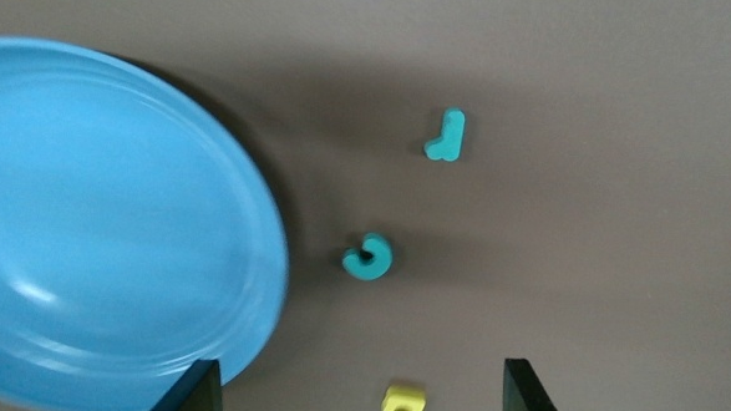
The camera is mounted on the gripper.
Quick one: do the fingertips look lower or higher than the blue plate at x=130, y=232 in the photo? Lower.
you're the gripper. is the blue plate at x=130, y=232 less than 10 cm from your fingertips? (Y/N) N.
